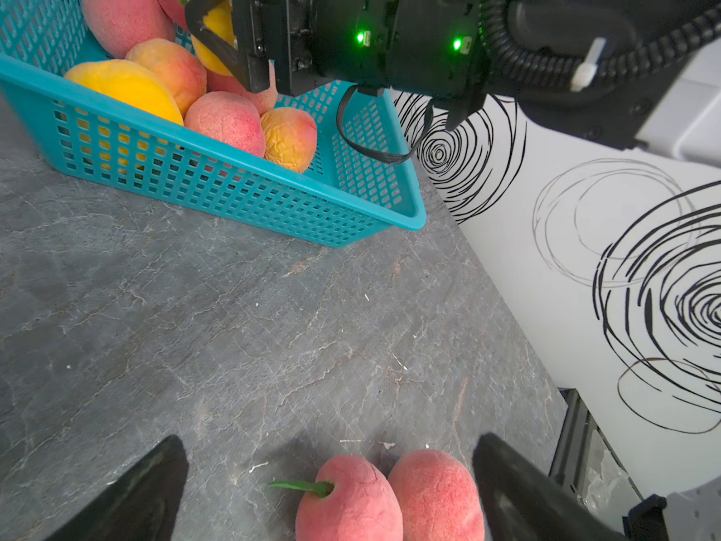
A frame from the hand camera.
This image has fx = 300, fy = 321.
Which side of the pink-red peach at (357, 516) needs a block so the pink peach at (124, 23) can't slide sideways into it, right or left, from the camera's view?
Left
Suppose a detector swapped the horizontal pixel positions of the pink-red peach at (357, 516) and the pink peach at (124, 23), with x growing rightward. Would the x-value it gives the pink peach at (124, 23) be too small or too large?
Too large
To keep a napkin apart from the turquoise basket at (21, 40), which side of the photo, right or left, should it be placed on?
Right
Would shifting the gripper slightly rightward, as seen by the camera, bring it nearer to the fruit at (433, 484)?
Yes
